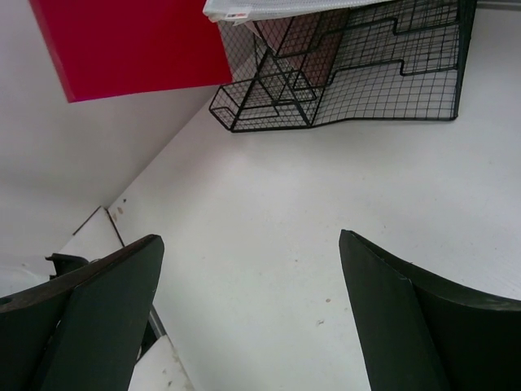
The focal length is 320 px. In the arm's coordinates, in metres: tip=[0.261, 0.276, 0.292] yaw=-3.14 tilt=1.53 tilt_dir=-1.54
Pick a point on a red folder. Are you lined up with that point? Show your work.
Red folder: at (112, 48)
Going straight down, the gripper lands at: (376, 350)
Error right in the image: about -0.166 m
Error up in the image: about 0.271 m
Image right, in the arm's axes = (cos(yaw), sin(yaw)) = (cos(-3.14), sin(-3.14)) = (-1.000, -0.002)
Image up, in the arm's axes = (-sin(yaw), cos(yaw)) = (0.002, -1.000)
Move = error right * image right + error up * image up = -0.166 * (-1.000, -0.002) + 0.271 * (0.002, -1.000) = (0.167, -0.271) m
New position = tip + move = (0.261, 0.276) + (0.167, -0.271) = (0.428, 0.005) m
Distance to move = sqrt(0.167^2 + (-0.271)^2) = 0.318 m
Lined up (within 0.02 m)? 0.318 >= 0.02, so no
